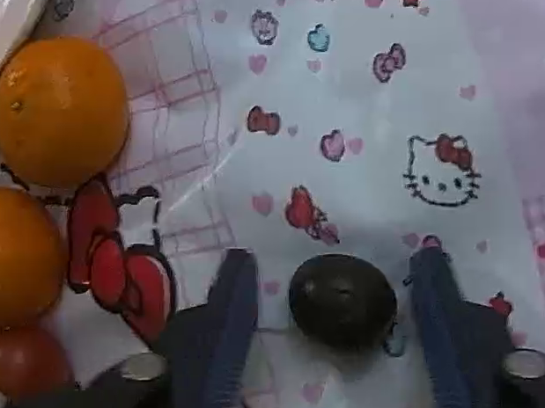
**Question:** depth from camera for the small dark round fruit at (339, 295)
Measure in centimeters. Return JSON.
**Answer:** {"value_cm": 11.3}

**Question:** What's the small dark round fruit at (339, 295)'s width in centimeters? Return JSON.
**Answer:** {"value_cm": 2.4}

